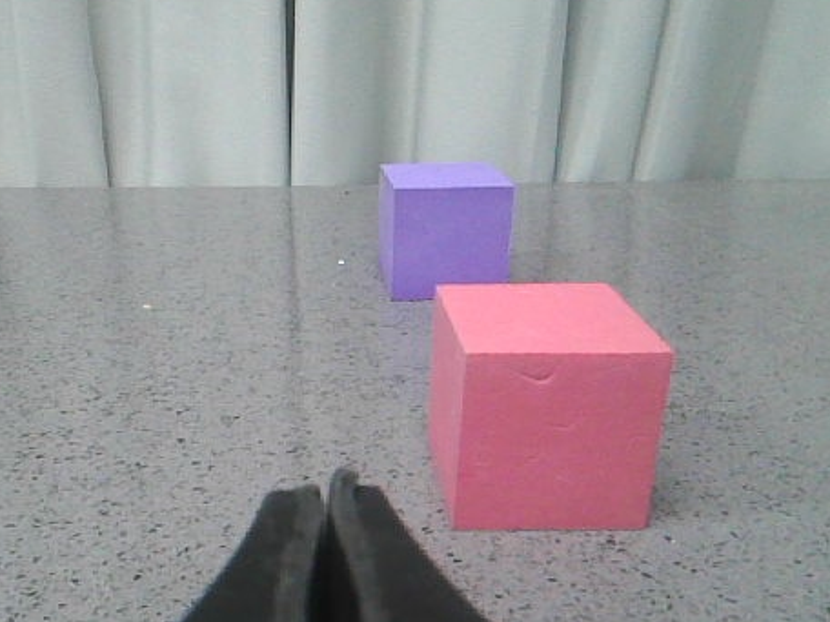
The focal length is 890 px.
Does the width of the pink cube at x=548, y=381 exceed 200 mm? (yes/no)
no

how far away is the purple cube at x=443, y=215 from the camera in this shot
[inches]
17.6 in from the camera.

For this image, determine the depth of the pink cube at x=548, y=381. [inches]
About 10.0 in from the camera.

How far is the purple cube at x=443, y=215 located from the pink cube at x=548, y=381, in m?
Close to 0.207 m.

